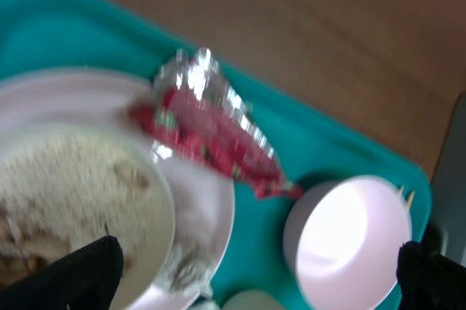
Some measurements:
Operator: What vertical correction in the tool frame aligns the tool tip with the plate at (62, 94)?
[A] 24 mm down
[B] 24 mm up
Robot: B
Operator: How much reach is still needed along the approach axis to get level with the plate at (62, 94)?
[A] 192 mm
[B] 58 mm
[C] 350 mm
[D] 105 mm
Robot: D
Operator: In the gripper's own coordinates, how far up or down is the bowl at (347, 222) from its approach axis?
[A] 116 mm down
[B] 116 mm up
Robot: A
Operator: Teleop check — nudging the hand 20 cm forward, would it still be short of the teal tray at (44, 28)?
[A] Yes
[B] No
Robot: B
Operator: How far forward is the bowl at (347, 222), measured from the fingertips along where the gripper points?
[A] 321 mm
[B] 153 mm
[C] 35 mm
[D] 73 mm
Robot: B
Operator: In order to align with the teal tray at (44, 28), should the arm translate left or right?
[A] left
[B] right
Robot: A
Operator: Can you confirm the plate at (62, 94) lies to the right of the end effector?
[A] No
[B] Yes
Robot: A
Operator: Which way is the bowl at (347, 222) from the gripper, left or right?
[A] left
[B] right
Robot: B
